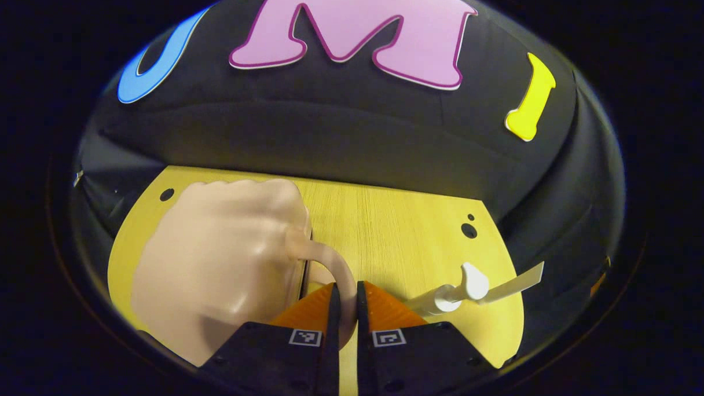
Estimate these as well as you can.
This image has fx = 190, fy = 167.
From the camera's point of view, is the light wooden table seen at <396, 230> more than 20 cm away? Yes.
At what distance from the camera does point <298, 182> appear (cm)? 47.1 cm.
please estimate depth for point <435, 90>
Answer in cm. 25.7 cm.
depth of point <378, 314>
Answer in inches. 3.5 in.
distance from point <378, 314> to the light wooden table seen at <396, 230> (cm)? 33.5 cm.
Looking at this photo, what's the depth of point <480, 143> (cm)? 35.6 cm.
